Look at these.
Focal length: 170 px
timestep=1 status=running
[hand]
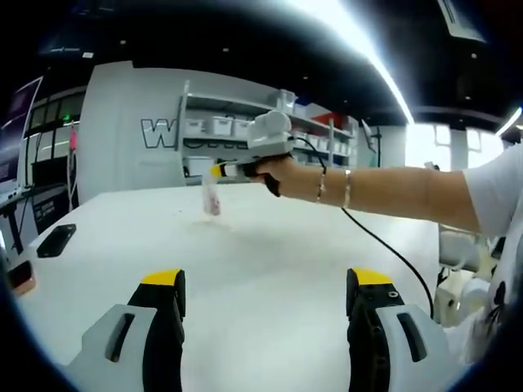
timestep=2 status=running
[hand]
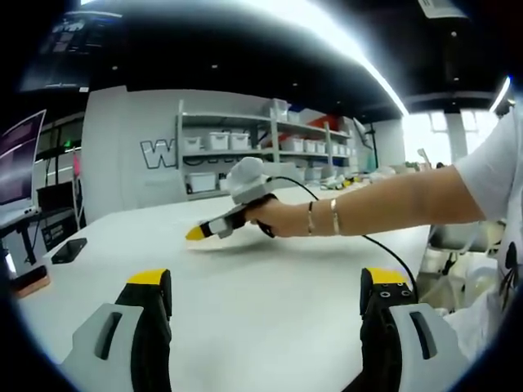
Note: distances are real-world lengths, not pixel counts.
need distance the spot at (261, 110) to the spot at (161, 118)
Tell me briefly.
Straight line: 2033mm.
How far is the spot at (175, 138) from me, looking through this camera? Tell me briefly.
About 2579mm from the camera.
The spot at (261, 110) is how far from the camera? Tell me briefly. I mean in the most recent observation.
Roughly 3330mm.
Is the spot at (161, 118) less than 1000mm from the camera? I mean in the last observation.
nope
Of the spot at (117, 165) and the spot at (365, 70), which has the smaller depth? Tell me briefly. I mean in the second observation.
the spot at (117, 165)
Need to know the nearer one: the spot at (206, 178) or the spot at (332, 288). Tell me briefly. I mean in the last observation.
The nearer one is the spot at (332, 288).
